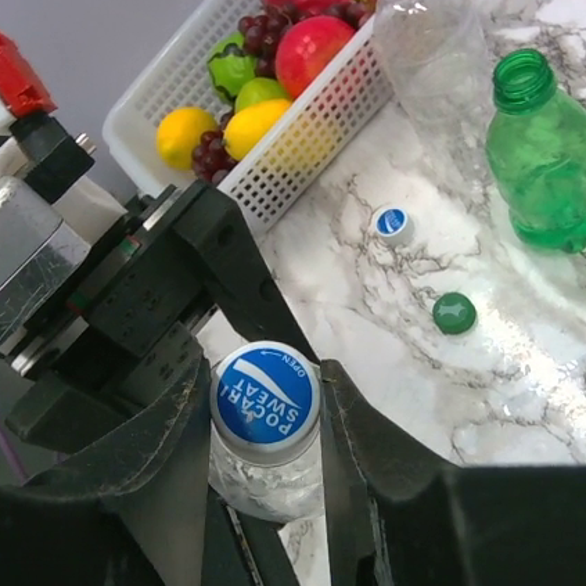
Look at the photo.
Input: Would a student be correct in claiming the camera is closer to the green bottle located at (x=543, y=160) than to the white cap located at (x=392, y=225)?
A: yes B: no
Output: A
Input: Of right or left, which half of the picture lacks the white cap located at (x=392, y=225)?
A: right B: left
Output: B
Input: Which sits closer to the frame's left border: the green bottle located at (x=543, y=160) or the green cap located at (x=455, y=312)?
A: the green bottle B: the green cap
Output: B
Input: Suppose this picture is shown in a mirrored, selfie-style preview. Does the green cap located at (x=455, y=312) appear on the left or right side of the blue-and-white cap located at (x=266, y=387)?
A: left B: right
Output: A
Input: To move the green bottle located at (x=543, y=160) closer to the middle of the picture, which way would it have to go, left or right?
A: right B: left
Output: B
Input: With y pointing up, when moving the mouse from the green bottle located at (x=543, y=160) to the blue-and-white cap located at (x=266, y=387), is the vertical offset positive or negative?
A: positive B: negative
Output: B
